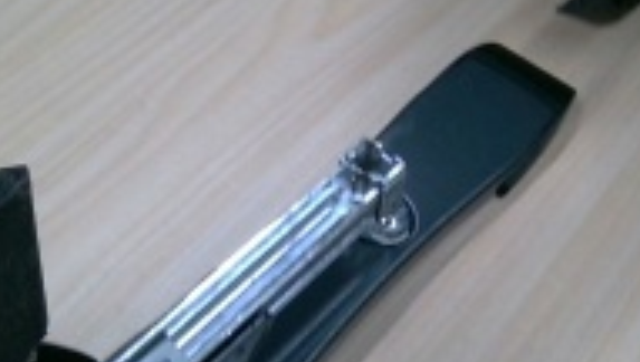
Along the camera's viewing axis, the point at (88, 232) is 26.1 cm out.
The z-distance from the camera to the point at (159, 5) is 32.8 cm.
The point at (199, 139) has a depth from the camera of 28.6 cm.
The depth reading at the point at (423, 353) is 23.6 cm.
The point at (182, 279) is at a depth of 25.0 cm.
